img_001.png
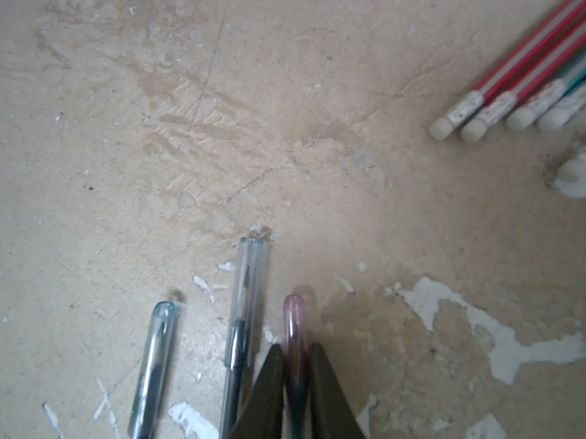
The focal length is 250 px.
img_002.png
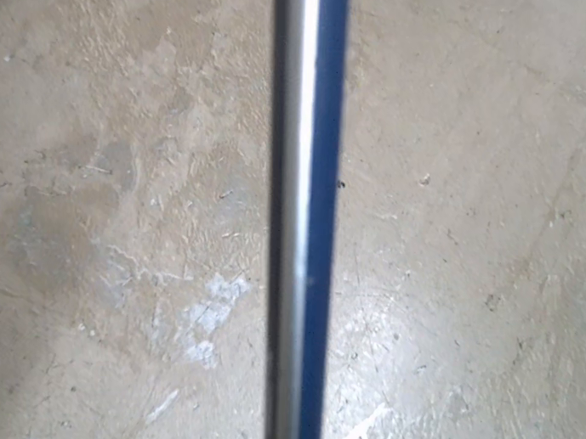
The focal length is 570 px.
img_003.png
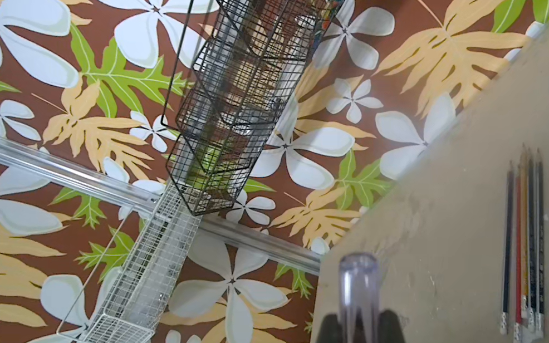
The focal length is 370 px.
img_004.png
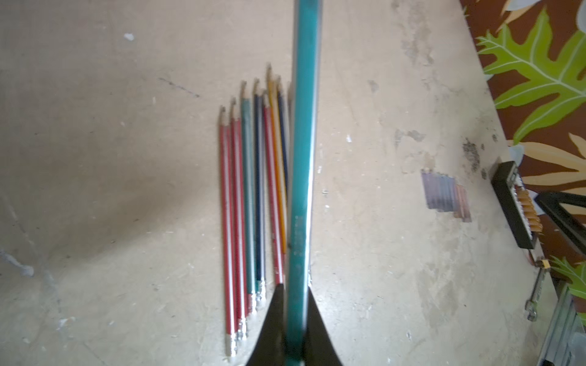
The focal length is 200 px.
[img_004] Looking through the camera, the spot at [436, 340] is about 25.9 cm away.
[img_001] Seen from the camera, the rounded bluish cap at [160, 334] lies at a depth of 10.2 cm.
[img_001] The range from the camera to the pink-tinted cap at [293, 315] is 9.7 cm.
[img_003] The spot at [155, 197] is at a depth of 95.5 cm.
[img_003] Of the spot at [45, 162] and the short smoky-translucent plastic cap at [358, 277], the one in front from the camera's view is the short smoky-translucent plastic cap at [358, 277].
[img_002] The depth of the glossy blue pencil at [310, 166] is 5.5 cm.
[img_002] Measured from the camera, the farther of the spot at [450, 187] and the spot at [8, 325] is the spot at [450, 187].
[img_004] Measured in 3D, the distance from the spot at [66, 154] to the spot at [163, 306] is 11.2 cm.
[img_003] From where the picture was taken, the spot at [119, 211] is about 95.0 cm away.
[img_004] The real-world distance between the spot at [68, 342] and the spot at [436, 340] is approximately 35.8 cm.
